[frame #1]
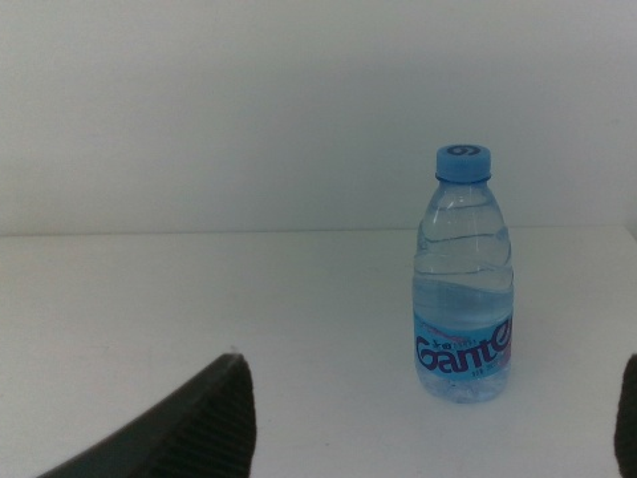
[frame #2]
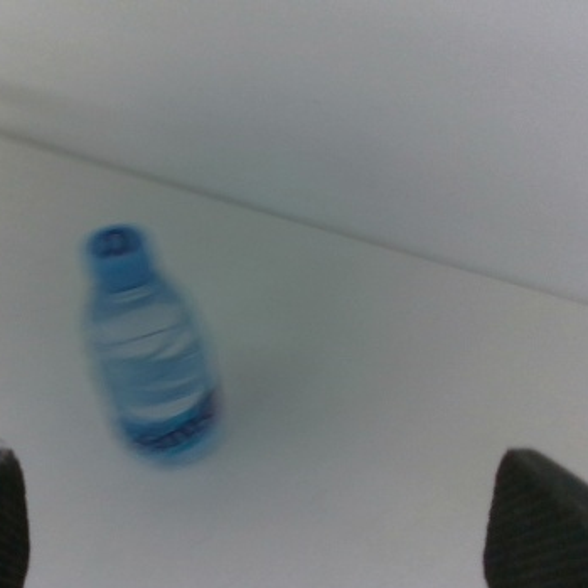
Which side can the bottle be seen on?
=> left
